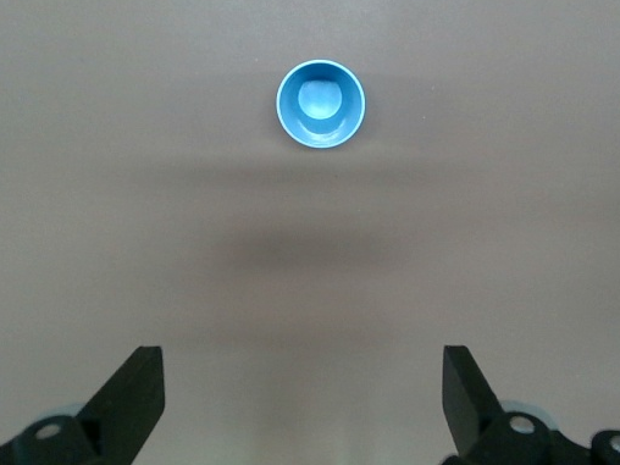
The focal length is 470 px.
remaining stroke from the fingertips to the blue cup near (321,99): 35.9 cm
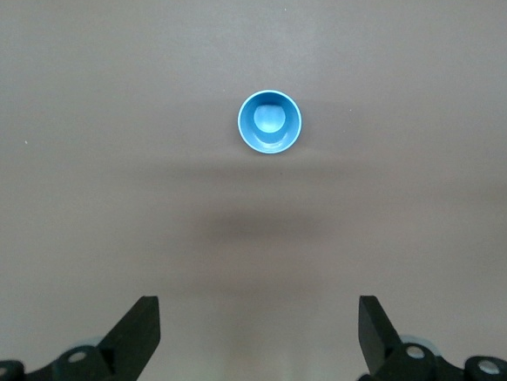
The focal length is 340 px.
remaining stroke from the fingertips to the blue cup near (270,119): 35.7 cm
